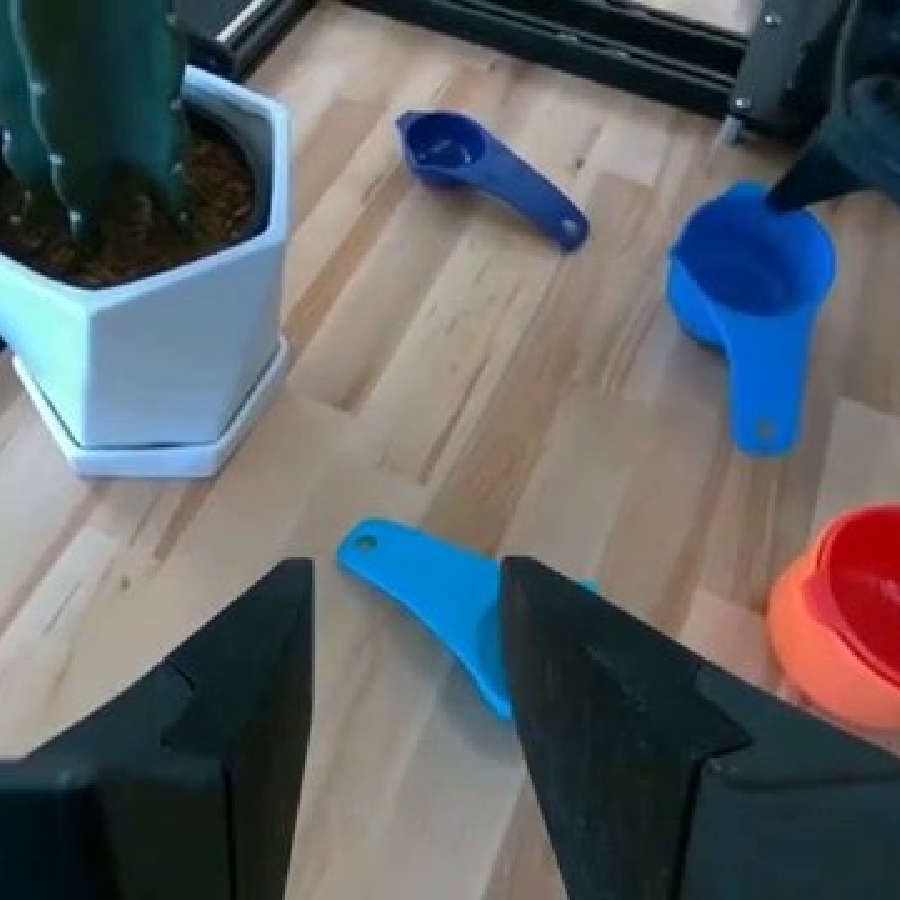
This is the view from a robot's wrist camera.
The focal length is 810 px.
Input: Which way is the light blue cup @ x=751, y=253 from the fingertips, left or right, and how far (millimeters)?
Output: 211 millimeters to the right.
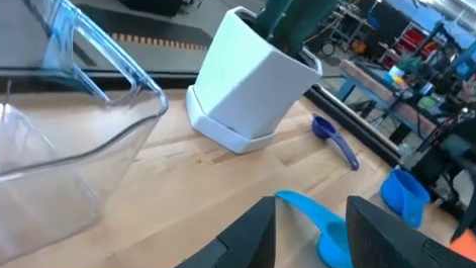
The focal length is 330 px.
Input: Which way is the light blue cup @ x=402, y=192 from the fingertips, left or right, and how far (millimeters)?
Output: 173 millimeters to the right.
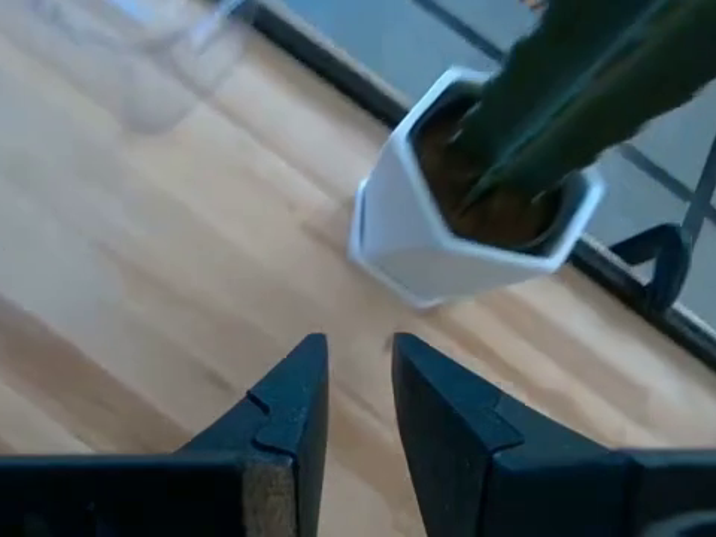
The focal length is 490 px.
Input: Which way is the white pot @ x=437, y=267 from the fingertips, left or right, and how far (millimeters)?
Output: 66 millimeters to the right.
